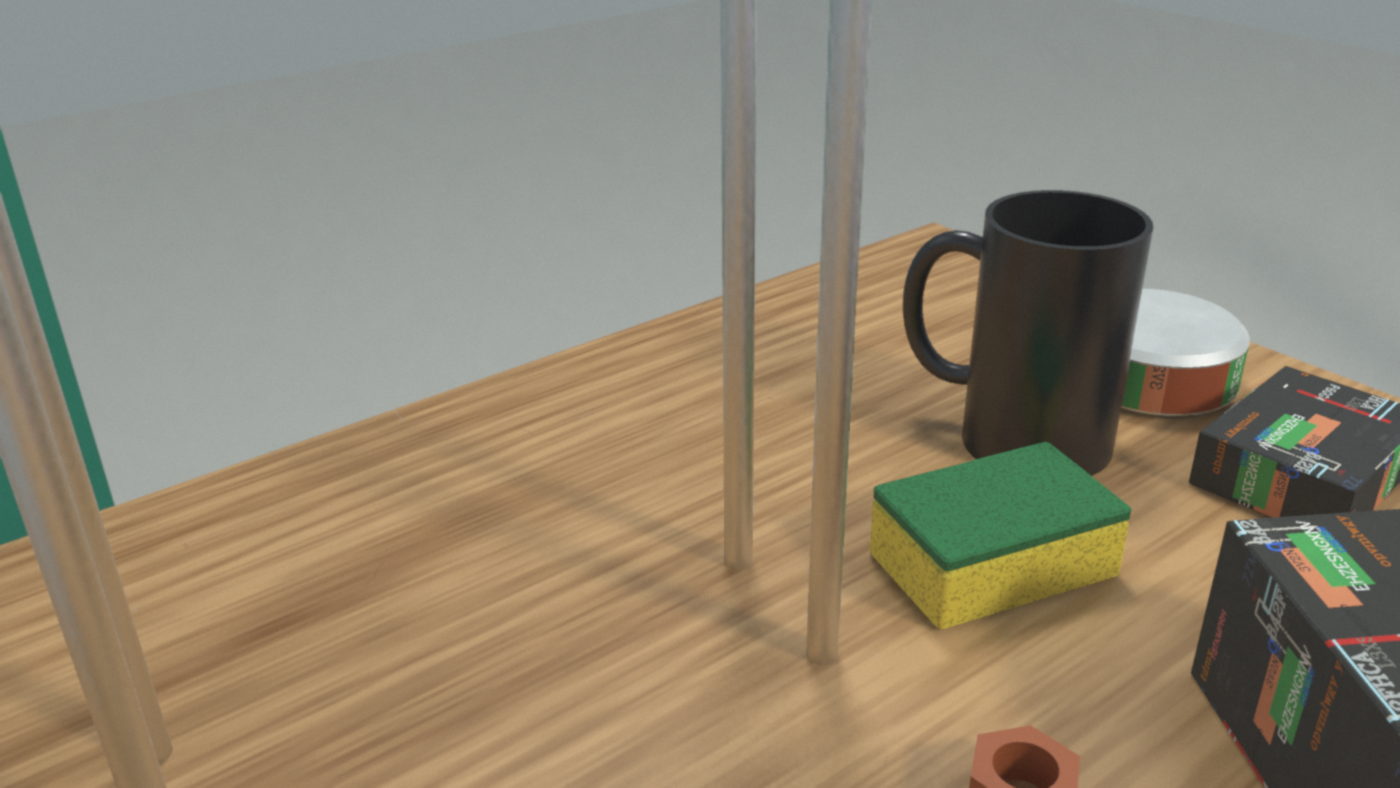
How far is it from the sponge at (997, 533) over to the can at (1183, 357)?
The distance from the sponge at (997, 533) to the can at (1183, 357) is 183 mm.
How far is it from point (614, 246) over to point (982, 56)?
The distance from point (614, 246) to point (982, 56) is 2262 mm.
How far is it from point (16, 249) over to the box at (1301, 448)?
The distance from point (16, 249) to the box at (1301, 448) is 487 mm.
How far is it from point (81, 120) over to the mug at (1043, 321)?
The distance from point (81, 120) to the mug at (1043, 321) is 4362 mm.
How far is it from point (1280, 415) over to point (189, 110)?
The distance from point (1280, 415) to point (189, 110) is 4322 mm.
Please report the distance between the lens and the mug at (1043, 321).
In camera coordinates, the mug at (1043, 321) has a depth of 519 mm.
